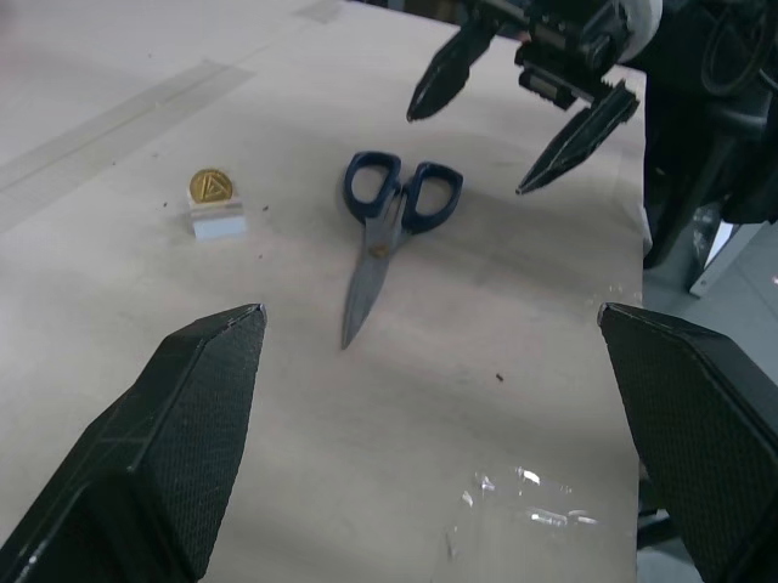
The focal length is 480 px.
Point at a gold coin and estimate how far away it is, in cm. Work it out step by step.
Pixel: (209, 187)
Edges: (190, 185), (231, 185)
Apparent size = 231 - 190 = 41 px
Physical size: about 2.3 cm
Depth = focal length * physical size / apparent size = 480 * 2.3 / 41 = 26.9 cm
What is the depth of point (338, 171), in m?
0.338
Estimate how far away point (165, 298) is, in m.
0.243
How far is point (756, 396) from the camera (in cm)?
6.3
